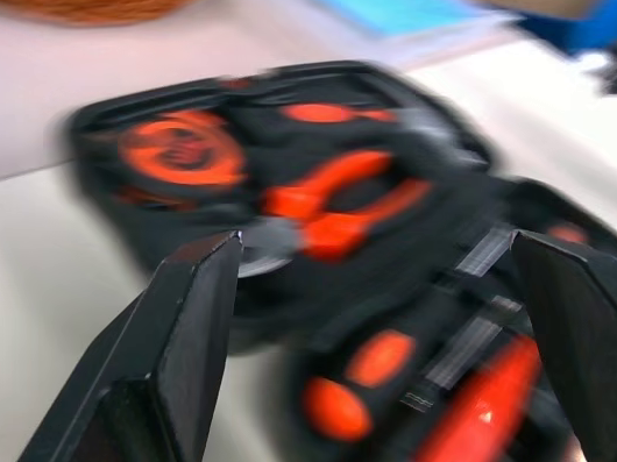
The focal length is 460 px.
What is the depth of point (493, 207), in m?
0.275
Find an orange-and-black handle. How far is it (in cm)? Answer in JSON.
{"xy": [345, 402], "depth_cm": 16.5}
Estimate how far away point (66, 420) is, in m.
0.055
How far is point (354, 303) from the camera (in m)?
0.190
